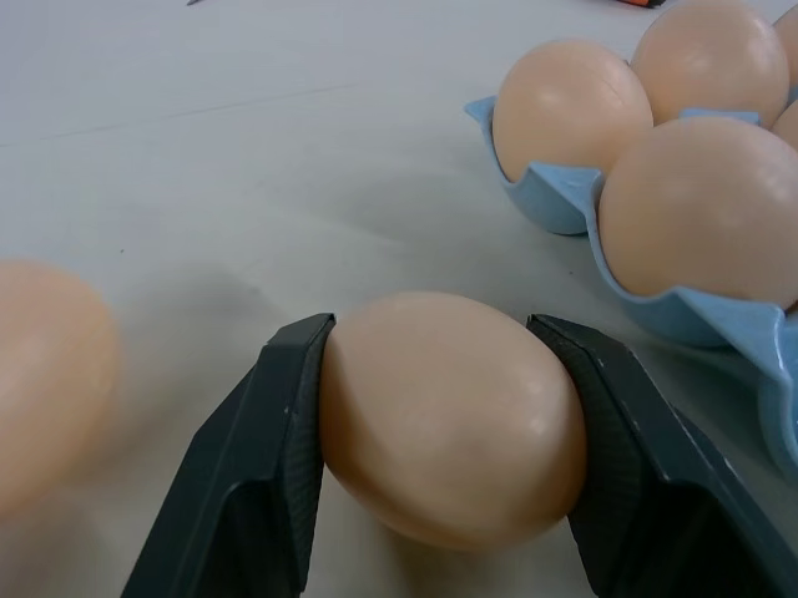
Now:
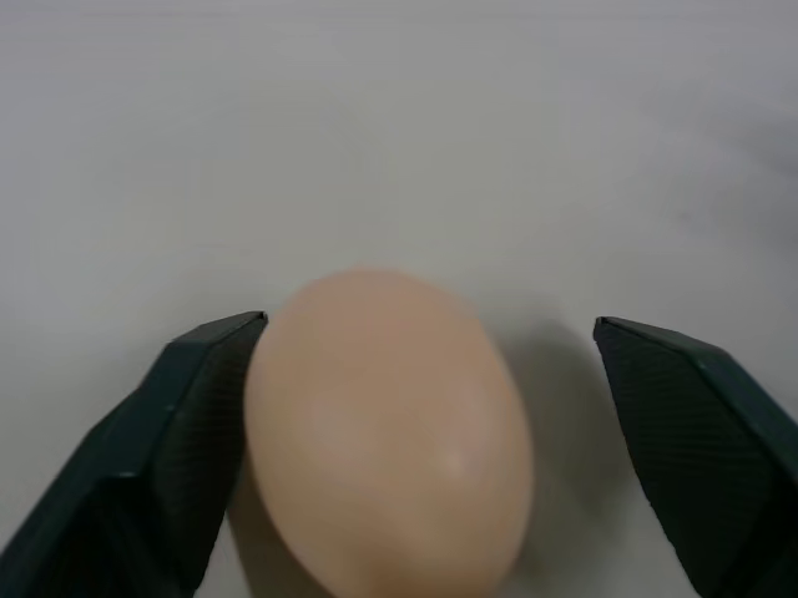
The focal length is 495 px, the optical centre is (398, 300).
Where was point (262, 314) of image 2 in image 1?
on the gripper
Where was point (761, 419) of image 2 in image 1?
on the gripper
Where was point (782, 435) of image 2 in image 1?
on the gripper
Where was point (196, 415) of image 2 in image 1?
on the gripper
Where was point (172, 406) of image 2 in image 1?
on the gripper
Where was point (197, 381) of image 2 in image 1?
on the gripper
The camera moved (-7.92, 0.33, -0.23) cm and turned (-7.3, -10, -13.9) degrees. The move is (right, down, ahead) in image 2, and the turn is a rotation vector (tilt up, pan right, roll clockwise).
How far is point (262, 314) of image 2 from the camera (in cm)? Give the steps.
In image 1: it moves with the camera, so can't triangulate
Depth by eye ≈ 9.3 cm
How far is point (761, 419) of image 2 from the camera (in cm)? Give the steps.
In image 1: it moves with the camera, so can't triangulate
Depth by eye ≈ 6.0 cm
